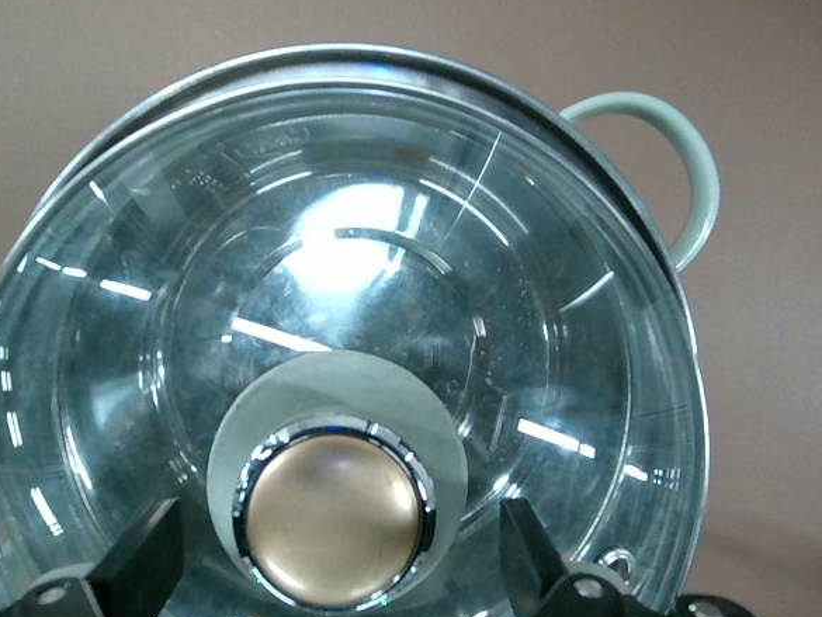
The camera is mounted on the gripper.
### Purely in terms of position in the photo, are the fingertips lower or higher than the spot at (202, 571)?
Higher

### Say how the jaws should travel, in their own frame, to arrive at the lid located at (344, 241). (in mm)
Right 1 mm, then up 81 mm, then forward 10 mm

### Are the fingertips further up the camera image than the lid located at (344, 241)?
No

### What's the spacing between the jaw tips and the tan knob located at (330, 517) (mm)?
43 mm

